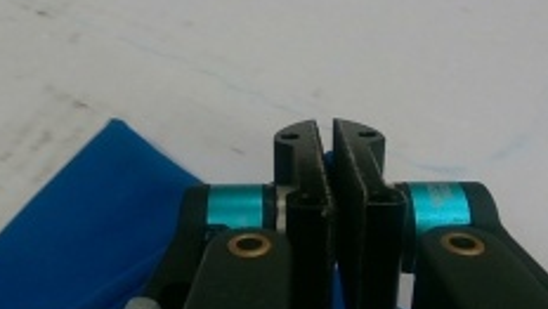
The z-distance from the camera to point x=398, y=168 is 18 centimeters.
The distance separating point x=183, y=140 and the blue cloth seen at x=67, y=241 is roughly 6 centimeters.
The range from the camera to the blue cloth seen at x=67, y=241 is 18 centimeters.
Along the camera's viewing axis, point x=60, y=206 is 19 centimeters out.
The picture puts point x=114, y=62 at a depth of 23 centimeters.
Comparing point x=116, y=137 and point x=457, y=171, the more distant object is point x=116, y=137.
